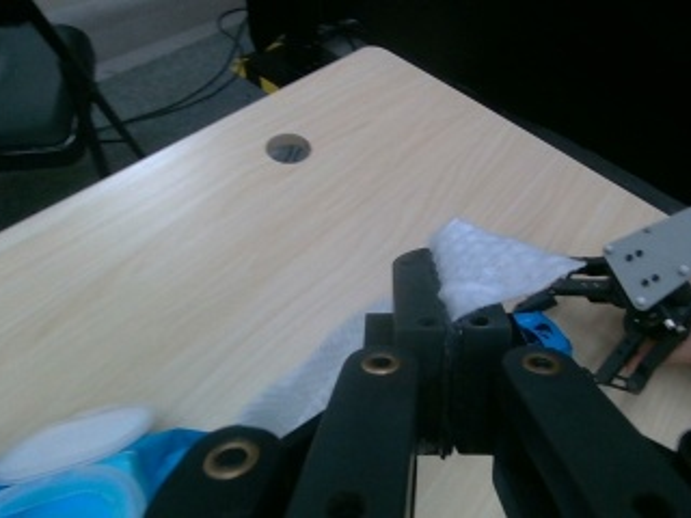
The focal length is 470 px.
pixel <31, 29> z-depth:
38.5 in
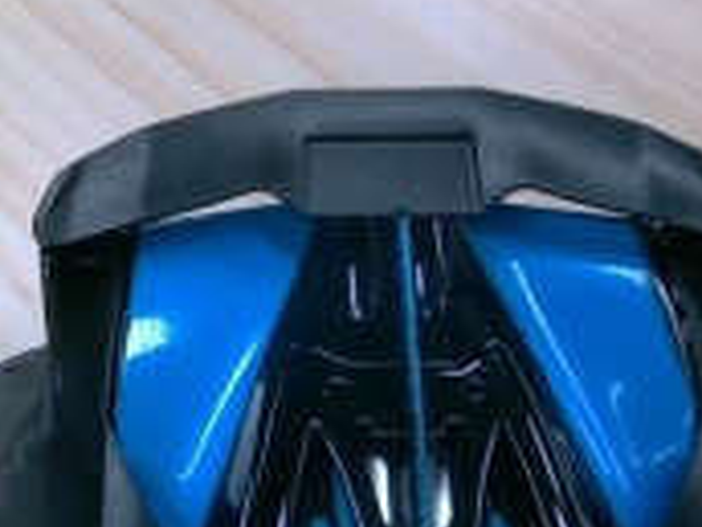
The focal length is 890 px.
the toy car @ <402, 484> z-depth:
2.8 in
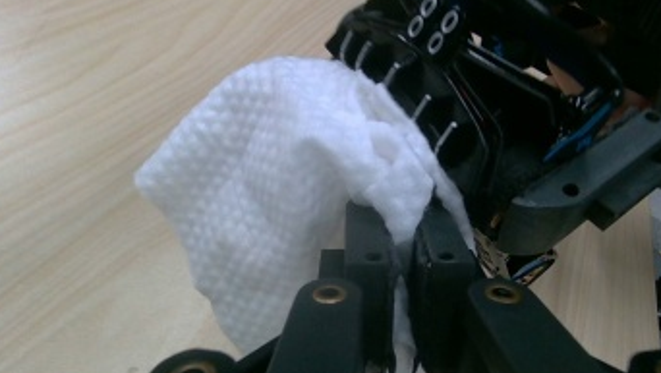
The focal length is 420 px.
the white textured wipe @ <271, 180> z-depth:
4.0 in
